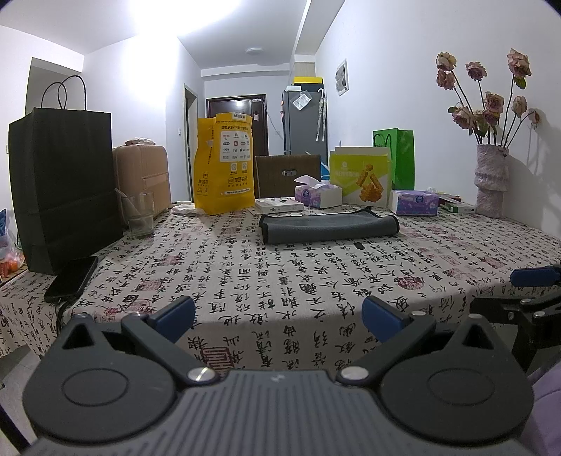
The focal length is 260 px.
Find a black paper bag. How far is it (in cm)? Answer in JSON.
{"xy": [63, 182], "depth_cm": 38.0}
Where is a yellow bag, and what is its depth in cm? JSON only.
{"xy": [224, 175], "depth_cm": 76.1}
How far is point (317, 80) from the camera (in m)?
3.161
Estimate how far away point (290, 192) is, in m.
1.582
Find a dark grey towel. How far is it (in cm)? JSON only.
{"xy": [329, 229], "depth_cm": 51.6}
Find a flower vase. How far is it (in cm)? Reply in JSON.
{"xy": [491, 181], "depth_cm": 62.5}
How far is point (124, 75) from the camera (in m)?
2.407
